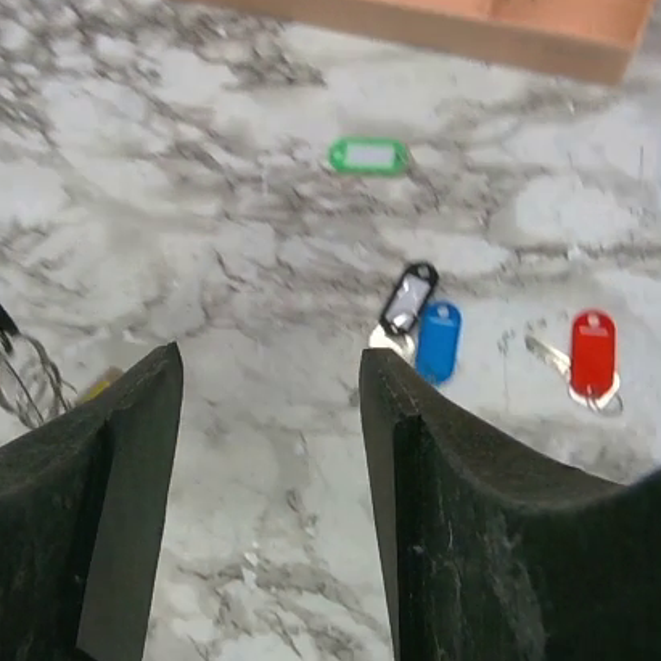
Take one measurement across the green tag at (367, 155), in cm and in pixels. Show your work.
Actual span ≈ 4.9 cm
Edges: (330, 154), (407, 158)
Span in the image = √((407 - 330)² + (158 - 154)²) = 77 px
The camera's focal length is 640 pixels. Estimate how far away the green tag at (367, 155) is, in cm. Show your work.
Depth = focal length × actual span / span in the image = 640 × 4.9 / 77 = 40.7 cm
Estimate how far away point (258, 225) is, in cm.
40.7
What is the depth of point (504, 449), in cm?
8.6
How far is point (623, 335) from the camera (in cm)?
34.4
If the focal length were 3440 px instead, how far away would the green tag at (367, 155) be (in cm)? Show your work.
Depth = focal length × actual span / span in the image = 3440 × 4.9 / 77 = 218.9 cm
